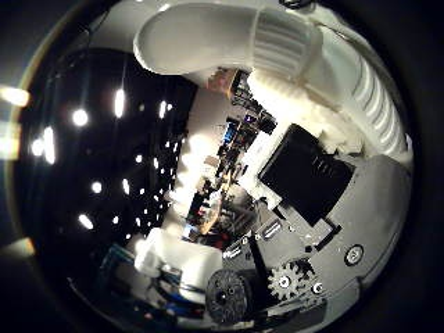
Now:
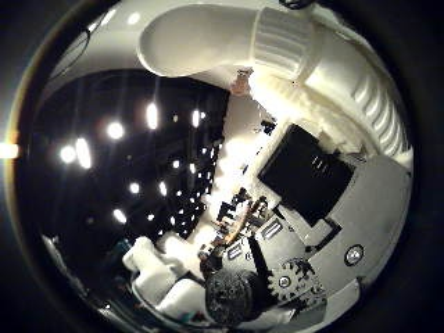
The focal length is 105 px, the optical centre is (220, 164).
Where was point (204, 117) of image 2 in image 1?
[170, 109]
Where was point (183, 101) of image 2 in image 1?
[150, 91]
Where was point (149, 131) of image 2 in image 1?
[115, 122]
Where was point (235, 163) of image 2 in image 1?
[199, 157]
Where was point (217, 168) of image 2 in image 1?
[179, 163]
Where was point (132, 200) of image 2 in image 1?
[95, 201]
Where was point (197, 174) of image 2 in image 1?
[160, 169]
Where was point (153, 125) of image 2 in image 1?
[119, 115]
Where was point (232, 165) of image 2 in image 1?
[196, 160]
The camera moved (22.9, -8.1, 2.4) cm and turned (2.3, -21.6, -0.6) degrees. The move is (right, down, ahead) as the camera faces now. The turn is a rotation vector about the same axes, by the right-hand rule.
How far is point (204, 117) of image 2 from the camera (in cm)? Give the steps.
In image 1: (170, 109)
Lens distortion: too large to triangulate
Depth by eye ≈ 477.5 cm
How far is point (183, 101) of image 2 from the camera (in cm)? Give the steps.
In image 1: (150, 91)
Lens distortion: too large to triangulate
Depth by eye ≈ 351.2 cm
